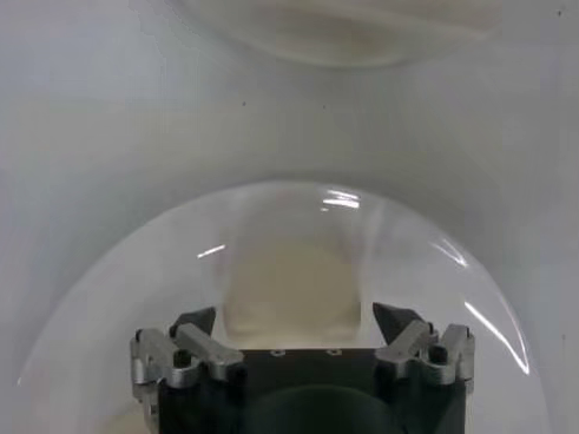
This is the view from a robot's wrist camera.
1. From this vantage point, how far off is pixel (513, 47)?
27 cm
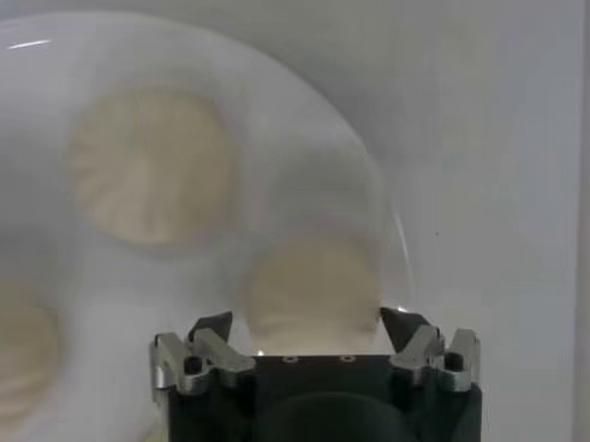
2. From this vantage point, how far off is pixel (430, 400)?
14 cm
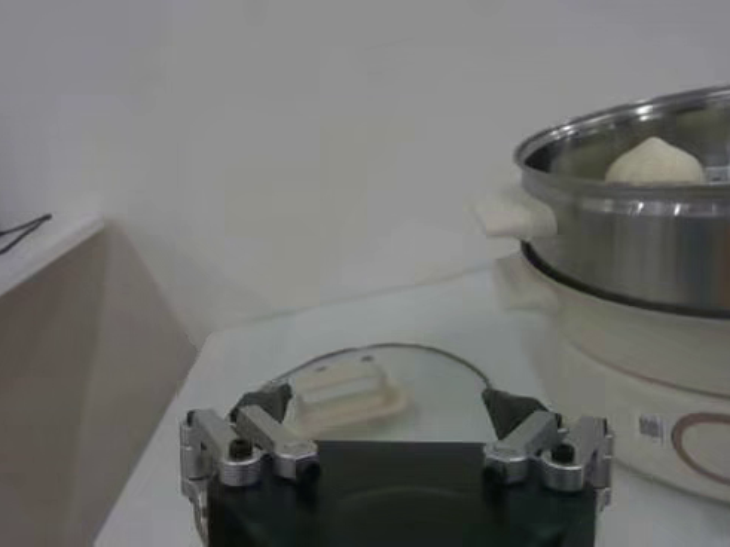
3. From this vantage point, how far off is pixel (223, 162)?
63 cm
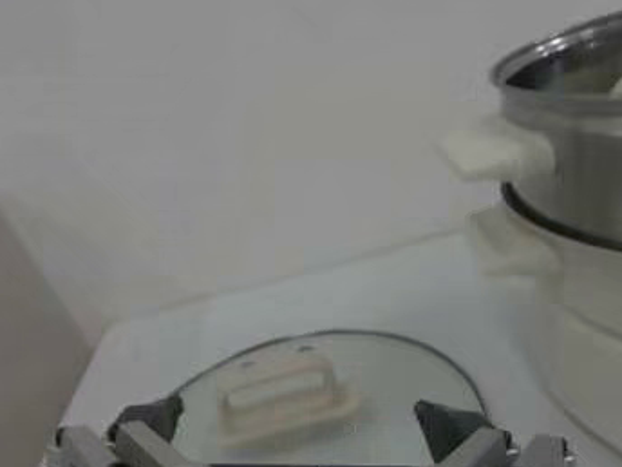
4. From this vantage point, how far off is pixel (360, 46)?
61 cm
